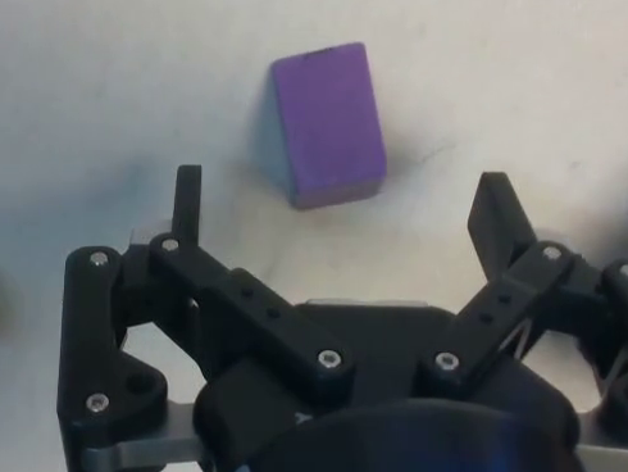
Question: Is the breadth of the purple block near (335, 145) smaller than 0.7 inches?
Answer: No.

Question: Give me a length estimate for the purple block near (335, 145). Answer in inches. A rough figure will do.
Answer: 2 inches.

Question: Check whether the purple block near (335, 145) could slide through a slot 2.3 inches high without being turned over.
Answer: Yes.

